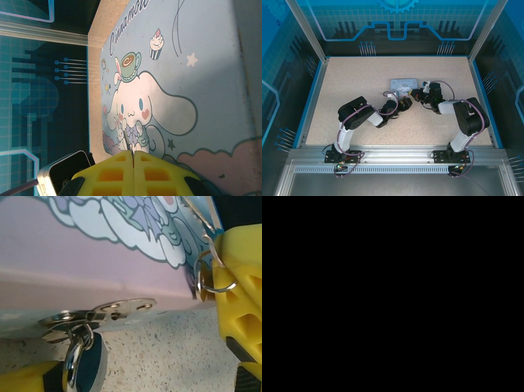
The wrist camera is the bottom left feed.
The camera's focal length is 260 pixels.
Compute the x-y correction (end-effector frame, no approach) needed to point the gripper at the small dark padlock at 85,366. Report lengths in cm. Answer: Left by 2.4 cm, then up by 0.2 cm.
